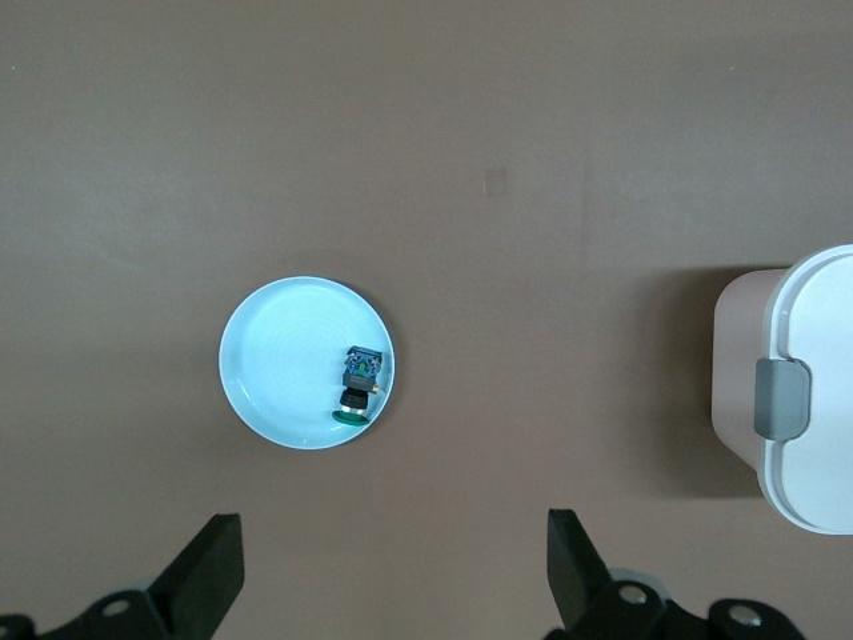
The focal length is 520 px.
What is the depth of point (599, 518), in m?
0.574
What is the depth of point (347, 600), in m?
0.591
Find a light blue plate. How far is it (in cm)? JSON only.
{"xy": [288, 336], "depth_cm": 55.4}
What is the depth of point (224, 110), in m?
0.531
